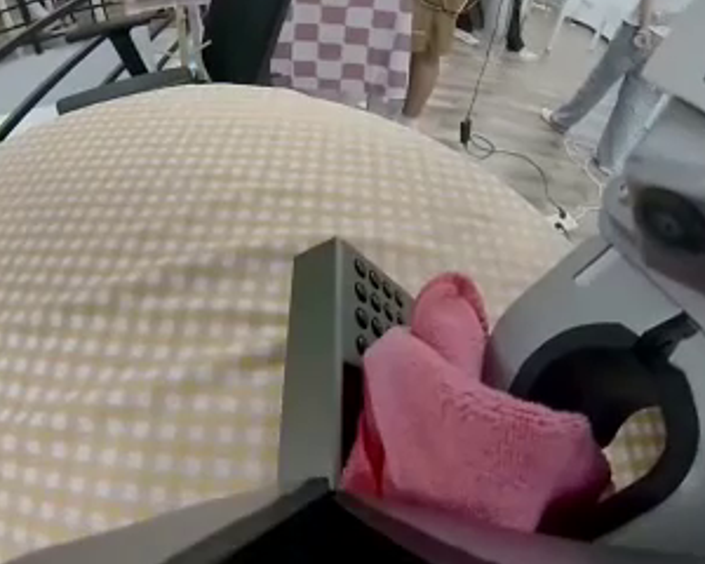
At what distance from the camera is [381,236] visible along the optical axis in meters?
0.356

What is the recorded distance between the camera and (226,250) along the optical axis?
321mm

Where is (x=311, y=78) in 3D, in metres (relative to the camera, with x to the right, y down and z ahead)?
(-0.172, -0.903, 1.468)

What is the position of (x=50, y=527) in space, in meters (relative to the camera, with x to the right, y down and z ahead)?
(-0.216, 0.173, 0.168)

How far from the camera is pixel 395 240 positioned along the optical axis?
1.163 feet

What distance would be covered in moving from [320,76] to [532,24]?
15.960ft

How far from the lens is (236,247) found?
1.063ft

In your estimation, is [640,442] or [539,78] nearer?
[640,442]

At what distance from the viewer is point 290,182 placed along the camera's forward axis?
38.2 cm

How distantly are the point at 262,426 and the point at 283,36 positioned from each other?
1550mm

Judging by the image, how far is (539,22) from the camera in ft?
14.034

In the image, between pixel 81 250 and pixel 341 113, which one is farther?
pixel 341 113

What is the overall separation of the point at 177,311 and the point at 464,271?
269 mm

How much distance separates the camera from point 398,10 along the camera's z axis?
128.3 cm

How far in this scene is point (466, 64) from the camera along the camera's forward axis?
3.102 m

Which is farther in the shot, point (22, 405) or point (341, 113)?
point (341, 113)

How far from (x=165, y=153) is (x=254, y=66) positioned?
54.7 cm

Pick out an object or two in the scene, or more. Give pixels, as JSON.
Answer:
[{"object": "cloth", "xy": [468, 421]}, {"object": "slab", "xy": [320, 351]}]
